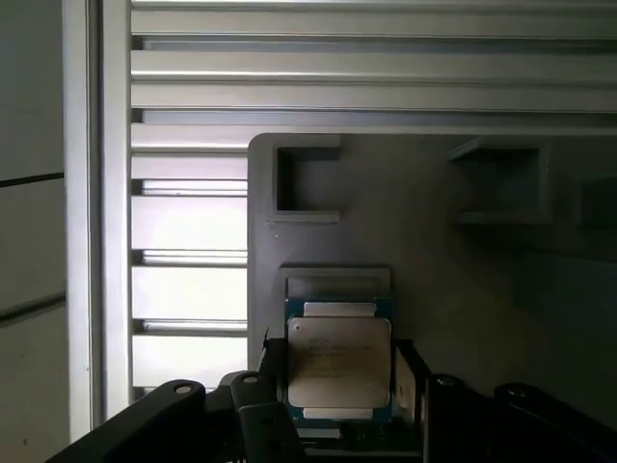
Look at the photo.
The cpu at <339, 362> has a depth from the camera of 6.1 in.
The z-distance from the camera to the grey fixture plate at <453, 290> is 8.1 in.
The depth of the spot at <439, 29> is 8.1 in.
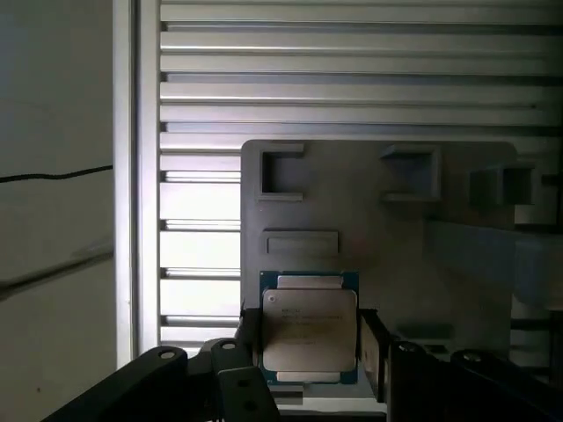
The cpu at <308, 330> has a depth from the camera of 6.1 in.
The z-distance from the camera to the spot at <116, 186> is 11.0 in.
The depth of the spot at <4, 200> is 43.7 in.
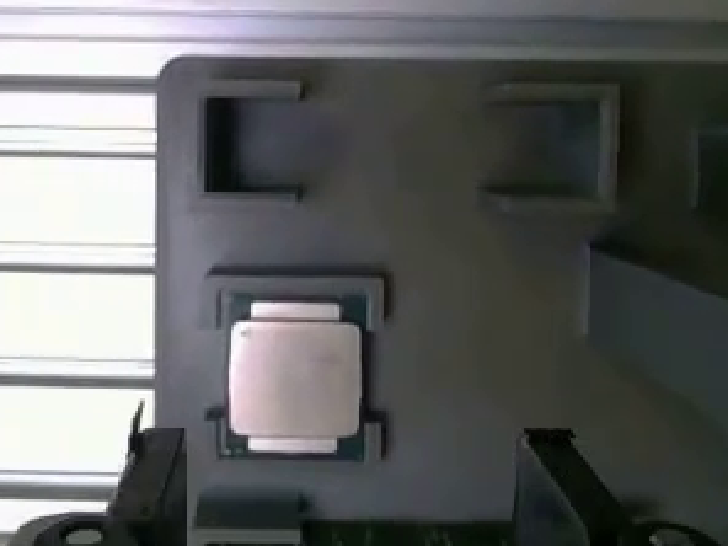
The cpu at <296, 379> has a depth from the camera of 12.4 in.
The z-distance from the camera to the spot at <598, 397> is 13.4 in.
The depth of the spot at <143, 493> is 5.1 in.
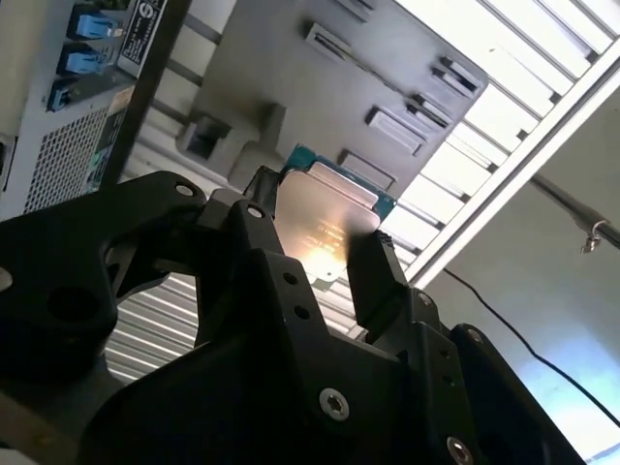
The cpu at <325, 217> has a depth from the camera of 5.5 in.
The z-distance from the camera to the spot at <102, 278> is 2.7 in.
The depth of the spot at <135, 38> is 11.9 in.
